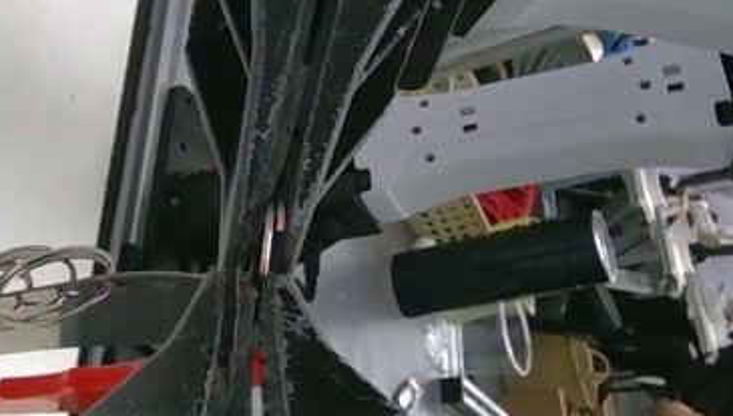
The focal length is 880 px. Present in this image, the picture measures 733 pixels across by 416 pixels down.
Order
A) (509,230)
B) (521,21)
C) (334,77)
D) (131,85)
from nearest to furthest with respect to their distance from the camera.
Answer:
(334,77)
(521,21)
(131,85)
(509,230)

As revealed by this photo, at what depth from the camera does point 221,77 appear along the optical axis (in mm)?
193

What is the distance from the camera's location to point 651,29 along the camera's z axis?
0.392 meters

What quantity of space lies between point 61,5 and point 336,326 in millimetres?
367

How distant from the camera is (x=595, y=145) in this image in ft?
1.591

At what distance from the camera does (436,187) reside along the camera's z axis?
528 mm

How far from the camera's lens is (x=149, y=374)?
0.094m

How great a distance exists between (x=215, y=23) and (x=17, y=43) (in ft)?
1.055

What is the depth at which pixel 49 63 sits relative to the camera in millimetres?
496

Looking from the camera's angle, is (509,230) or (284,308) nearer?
(284,308)

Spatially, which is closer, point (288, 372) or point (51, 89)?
point (288, 372)

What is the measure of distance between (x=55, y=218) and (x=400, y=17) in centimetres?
33.3

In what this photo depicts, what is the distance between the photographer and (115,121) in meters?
0.541

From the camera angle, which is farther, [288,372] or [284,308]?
[284,308]

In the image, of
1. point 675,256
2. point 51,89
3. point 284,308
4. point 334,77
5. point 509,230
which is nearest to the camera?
point 284,308

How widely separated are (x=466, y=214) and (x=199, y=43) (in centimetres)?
73.5

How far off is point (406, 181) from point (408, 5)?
33.7cm

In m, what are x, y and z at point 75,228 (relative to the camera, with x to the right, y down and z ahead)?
(-0.167, 0.012, 0.484)

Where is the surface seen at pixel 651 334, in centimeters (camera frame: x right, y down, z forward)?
(124.7, 55.7, 404.0)

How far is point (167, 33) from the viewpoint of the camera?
61.4 cm

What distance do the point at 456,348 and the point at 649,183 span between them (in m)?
2.447

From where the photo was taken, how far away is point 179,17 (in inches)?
24.96

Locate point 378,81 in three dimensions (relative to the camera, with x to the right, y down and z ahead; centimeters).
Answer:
(0.2, -2.9, 20.3)
